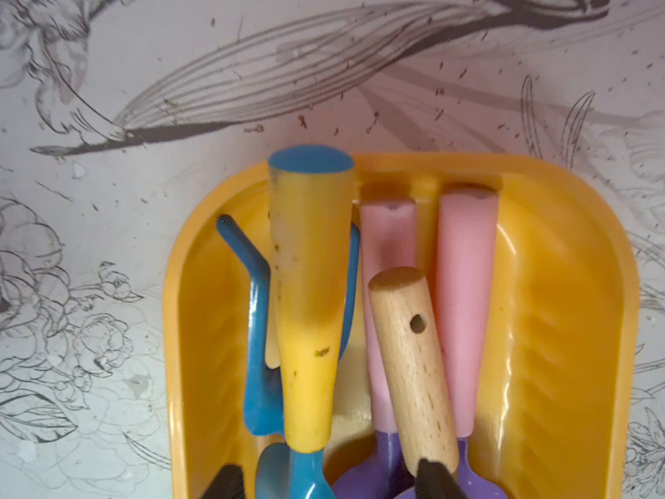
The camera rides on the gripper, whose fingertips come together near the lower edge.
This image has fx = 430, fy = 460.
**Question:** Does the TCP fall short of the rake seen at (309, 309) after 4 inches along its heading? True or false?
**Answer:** false

